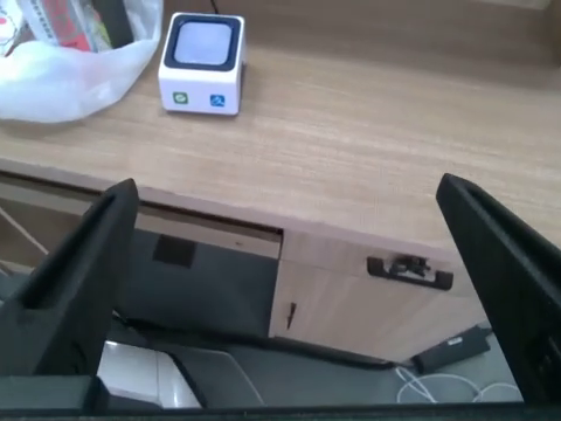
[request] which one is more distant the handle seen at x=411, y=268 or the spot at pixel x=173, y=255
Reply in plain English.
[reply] Comparing the handle seen at x=411, y=268 with the spot at pixel x=173, y=255, the object at greater depth is the spot at pixel x=173, y=255.
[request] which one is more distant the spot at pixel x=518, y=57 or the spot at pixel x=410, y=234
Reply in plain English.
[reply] Comparing the spot at pixel x=518, y=57 with the spot at pixel x=410, y=234, the object at greater depth is the spot at pixel x=518, y=57.
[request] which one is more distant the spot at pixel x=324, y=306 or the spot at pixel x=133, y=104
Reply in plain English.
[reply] Comparing the spot at pixel x=324, y=306 with the spot at pixel x=133, y=104, the object at greater depth is the spot at pixel x=324, y=306.
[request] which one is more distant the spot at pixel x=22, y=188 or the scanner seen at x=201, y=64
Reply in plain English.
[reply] Comparing the spot at pixel x=22, y=188 with the scanner seen at x=201, y=64, the object at greater depth is the spot at pixel x=22, y=188.
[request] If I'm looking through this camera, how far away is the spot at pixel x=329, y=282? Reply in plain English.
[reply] In camera coordinates, the spot at pixel x=329, y=282 has a depth of 60.1 cm.
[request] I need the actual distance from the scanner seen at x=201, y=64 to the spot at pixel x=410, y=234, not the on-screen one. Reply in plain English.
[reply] The spot at pixel x=410, y=234 lies at a distance from the scanner seen at x=201, y=64 of about 29.9 cm.
